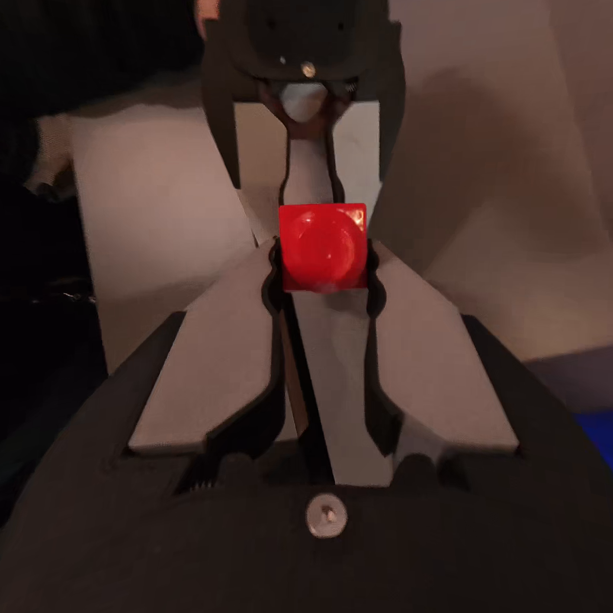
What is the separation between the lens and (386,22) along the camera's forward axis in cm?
14.4

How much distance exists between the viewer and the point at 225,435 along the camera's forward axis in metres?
0.07

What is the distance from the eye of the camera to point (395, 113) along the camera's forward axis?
0.542ft

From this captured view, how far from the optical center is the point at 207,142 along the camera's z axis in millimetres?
287

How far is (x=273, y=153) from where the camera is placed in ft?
0.55

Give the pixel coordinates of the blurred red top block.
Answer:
(322, 247)

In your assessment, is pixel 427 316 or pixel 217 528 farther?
pixel 427 316

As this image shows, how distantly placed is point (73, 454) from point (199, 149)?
0.915ft

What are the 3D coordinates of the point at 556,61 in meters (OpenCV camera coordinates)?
(0.171, -0.169, 0.215)

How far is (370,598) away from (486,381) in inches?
1.84

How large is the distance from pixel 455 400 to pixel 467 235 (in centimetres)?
19.8

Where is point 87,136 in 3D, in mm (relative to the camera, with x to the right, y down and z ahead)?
(-200, -159, 319)

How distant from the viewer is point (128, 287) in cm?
31.2

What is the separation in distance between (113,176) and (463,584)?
0.36 m

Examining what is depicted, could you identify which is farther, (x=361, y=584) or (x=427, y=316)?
(x=427, y=316)

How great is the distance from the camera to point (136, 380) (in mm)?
78

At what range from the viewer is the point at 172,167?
29.7 cm
